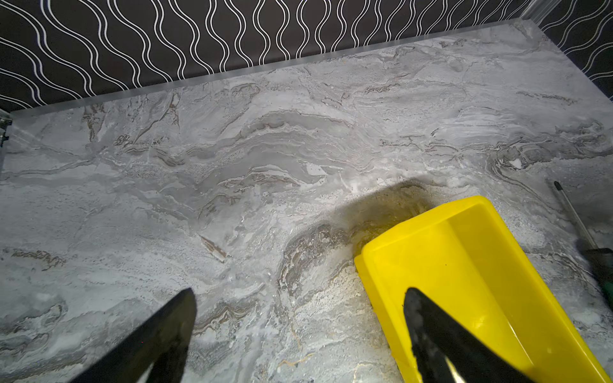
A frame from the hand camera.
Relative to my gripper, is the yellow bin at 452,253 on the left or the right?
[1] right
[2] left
1

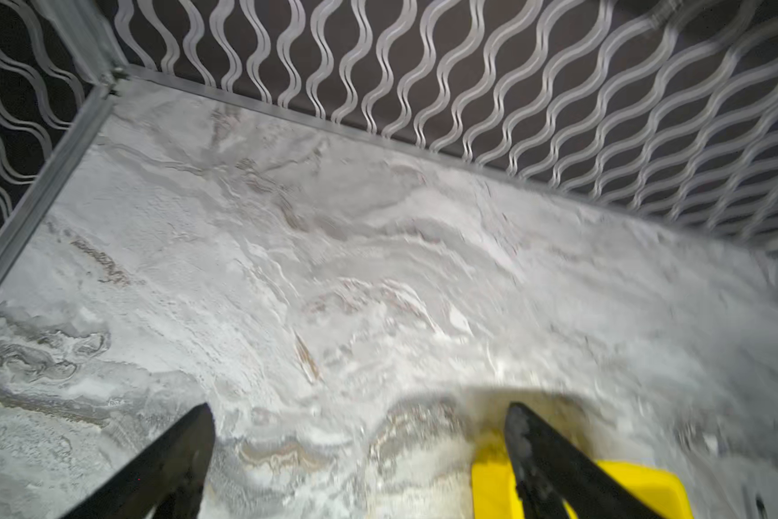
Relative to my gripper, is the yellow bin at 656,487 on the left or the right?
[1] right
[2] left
1

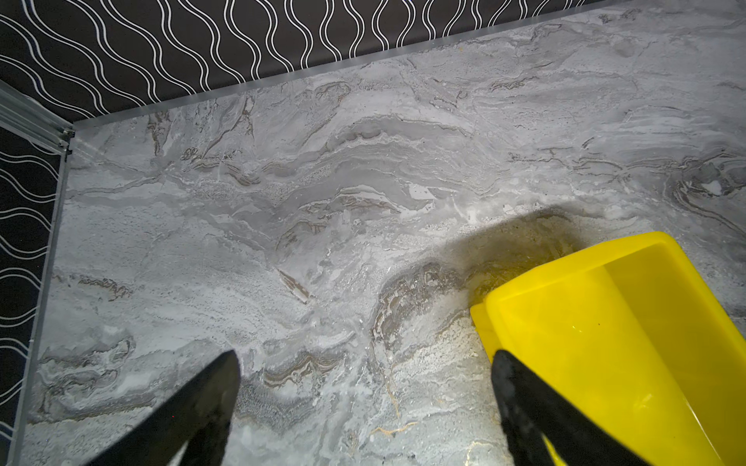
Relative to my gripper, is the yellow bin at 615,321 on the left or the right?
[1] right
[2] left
1

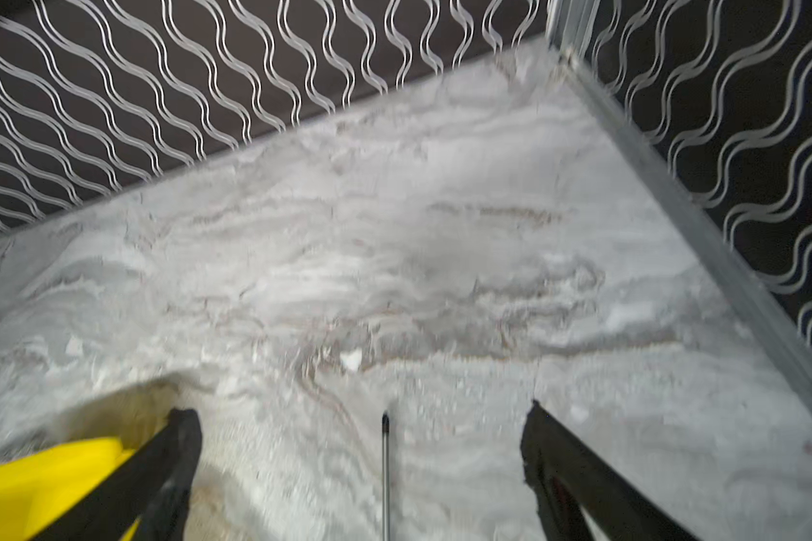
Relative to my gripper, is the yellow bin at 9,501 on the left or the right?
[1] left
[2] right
1

